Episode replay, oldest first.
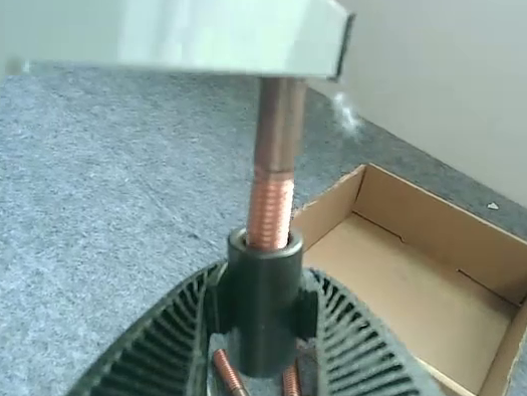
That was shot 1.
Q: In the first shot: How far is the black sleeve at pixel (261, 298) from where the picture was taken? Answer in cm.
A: 10.9
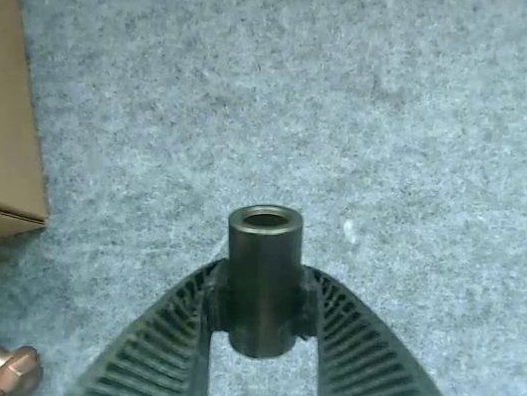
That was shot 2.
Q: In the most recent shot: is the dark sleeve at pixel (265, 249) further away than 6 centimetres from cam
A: Yep
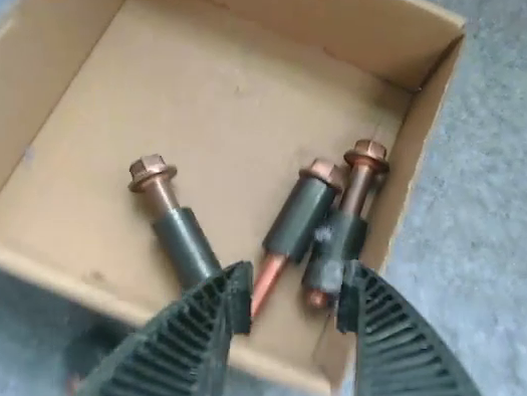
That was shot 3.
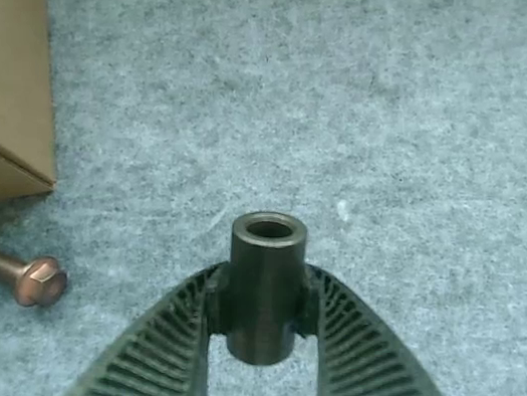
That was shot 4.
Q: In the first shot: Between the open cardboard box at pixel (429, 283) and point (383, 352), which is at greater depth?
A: open cardboard box at pixel (429, 283)
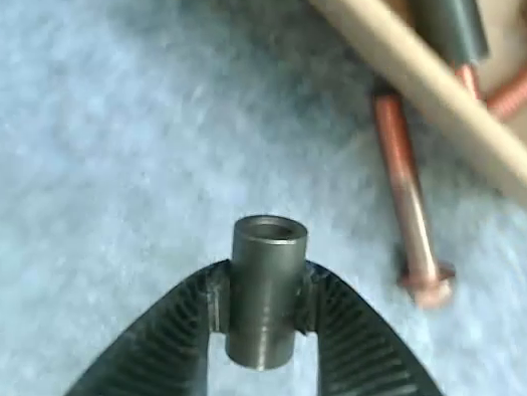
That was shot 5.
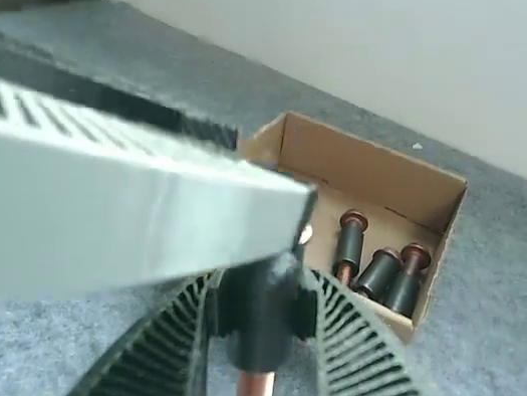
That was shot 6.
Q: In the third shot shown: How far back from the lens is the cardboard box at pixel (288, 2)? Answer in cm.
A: 19.9
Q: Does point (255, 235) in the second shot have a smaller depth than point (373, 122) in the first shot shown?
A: Yep
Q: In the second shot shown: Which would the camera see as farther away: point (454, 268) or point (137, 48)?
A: point (137, 48)
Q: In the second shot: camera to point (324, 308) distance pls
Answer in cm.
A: 10.7
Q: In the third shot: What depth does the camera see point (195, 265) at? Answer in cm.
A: 17.8
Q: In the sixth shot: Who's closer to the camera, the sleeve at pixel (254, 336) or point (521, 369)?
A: sleeve at pixel (254, 336)
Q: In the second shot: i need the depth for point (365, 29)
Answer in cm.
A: 20.0
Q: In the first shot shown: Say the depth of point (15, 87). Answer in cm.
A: 50.7
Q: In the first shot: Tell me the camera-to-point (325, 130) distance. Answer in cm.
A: 52.4
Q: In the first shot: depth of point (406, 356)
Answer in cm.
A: 8.8
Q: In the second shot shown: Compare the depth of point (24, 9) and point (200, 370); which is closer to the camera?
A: point (200, 370)
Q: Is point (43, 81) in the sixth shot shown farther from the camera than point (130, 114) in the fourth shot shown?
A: Nope
